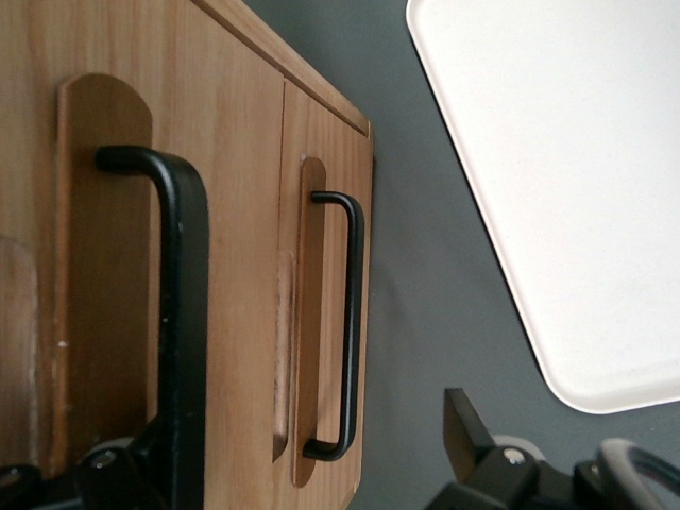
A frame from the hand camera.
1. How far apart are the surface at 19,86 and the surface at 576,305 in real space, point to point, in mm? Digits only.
346
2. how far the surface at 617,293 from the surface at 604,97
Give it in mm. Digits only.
149
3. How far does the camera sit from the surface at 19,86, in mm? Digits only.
97
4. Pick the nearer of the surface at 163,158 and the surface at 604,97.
surface at 163,158
